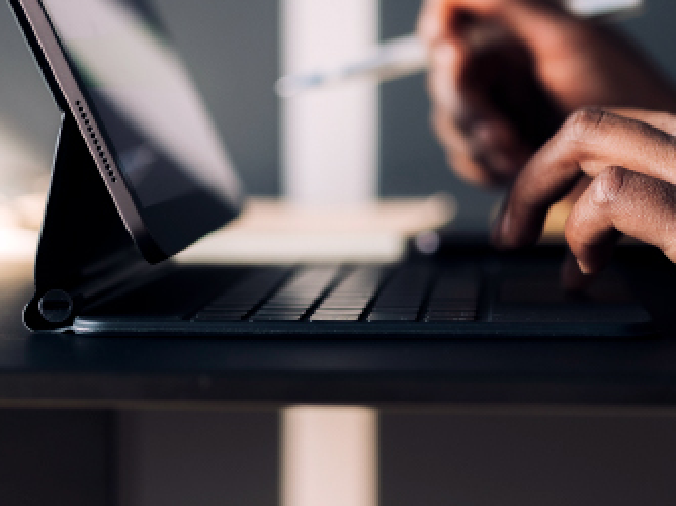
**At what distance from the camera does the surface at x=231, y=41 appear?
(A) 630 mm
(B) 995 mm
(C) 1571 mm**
B

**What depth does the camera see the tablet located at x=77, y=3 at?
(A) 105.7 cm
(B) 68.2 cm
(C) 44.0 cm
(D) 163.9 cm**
C

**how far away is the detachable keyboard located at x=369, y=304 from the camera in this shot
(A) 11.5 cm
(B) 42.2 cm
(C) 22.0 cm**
B

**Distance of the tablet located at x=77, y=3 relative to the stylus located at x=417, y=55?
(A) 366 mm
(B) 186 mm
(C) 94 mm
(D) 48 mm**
A

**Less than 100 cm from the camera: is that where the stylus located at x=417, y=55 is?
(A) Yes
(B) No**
A

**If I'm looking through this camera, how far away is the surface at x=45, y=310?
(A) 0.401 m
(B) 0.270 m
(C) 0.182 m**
A

